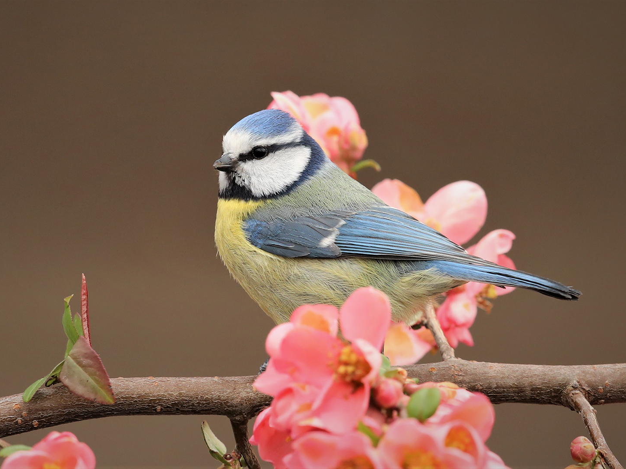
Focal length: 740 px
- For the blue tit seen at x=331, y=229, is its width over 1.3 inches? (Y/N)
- Y
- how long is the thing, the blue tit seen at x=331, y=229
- 4.3 inches
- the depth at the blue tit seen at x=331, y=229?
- 8.6 inches
